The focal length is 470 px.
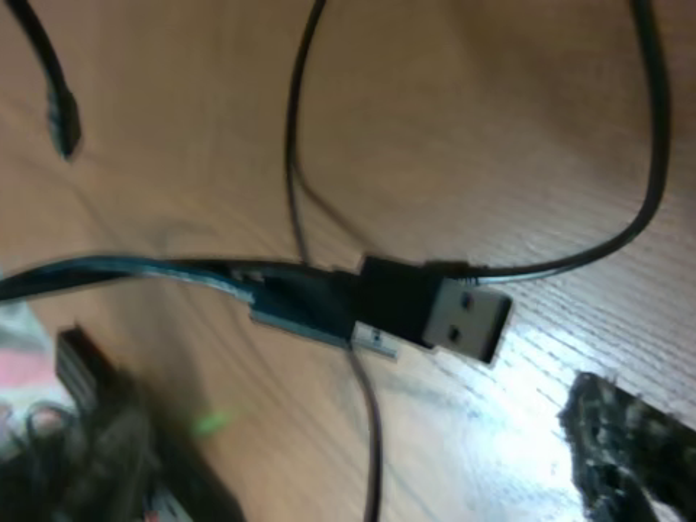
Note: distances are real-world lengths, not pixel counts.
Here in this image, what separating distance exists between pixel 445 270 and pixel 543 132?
7.1cm

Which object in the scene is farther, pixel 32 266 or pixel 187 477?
pixel 32 266

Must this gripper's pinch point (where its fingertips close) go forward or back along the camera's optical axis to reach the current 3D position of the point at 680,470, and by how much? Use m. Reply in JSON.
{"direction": "back", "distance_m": 0.031}

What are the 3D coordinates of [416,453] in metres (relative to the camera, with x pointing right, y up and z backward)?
(0.035, -0.098, -0.239)

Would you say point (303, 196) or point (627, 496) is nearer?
point (627, 496)

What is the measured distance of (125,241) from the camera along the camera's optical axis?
0.41m

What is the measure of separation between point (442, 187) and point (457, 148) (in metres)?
0.02

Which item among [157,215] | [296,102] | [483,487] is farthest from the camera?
[157,215]

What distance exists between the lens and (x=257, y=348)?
313mm

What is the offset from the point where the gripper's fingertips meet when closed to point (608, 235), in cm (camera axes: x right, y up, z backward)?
(9.5, 4.4, -7.6)

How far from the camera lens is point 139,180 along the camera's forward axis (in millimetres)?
385

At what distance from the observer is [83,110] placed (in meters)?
0.44

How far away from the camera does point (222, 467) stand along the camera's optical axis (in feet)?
1.19

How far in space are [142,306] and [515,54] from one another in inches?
13.98

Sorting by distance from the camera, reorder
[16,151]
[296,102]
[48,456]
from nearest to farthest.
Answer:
[48,456] < [296,102] < [16,151]

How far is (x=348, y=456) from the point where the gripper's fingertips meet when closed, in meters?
0.19

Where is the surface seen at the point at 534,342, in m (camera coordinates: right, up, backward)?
(0.077, -0.034, -0.193)

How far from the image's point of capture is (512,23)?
18.2 cm

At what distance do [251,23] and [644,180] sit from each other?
0.23m

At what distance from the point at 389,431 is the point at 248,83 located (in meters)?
0.22

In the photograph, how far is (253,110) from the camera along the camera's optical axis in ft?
0.93

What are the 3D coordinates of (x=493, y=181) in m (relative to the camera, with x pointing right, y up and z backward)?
(0.061, 0.033, -0.195)

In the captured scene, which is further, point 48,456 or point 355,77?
point 355,77

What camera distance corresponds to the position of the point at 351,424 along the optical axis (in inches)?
10.50

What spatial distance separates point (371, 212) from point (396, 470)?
0.14 meters

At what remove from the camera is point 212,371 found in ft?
1.15

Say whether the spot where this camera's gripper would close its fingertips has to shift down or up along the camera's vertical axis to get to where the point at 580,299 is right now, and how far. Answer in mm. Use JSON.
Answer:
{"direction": "up", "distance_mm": 20}
